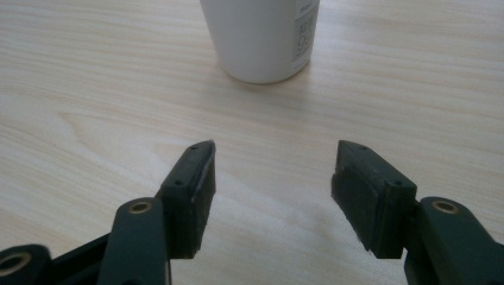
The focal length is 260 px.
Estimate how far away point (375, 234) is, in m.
0.073
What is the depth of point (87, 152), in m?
0.169
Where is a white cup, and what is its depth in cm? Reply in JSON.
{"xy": [262, 29], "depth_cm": 14.2}
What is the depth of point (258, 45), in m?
0.153
